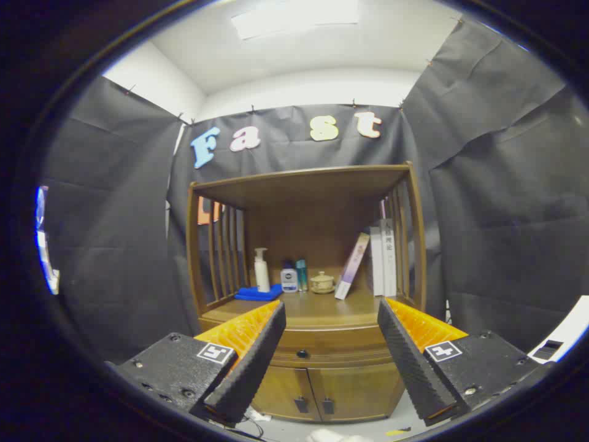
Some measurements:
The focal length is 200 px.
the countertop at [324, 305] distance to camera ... 0.504 metres
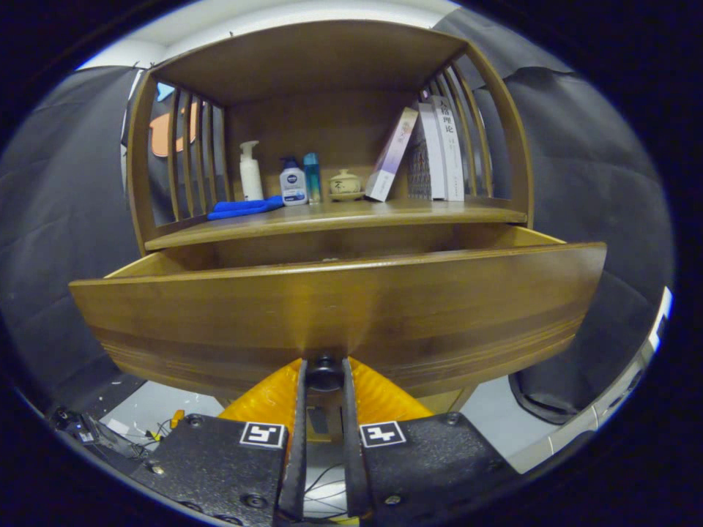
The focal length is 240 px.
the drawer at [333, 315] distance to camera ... 0.131 metres
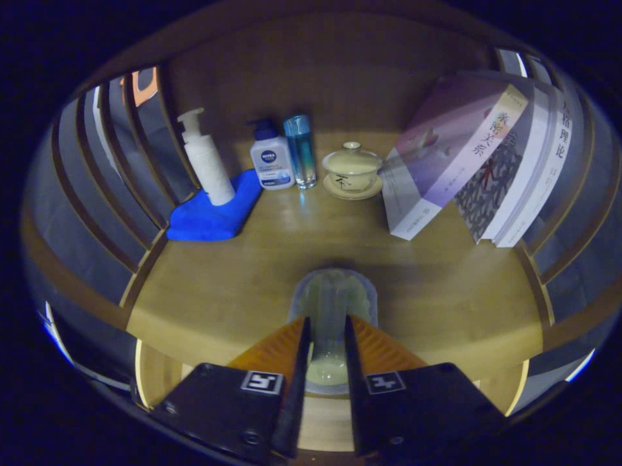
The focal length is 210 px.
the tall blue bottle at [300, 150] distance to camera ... 0.266 metres
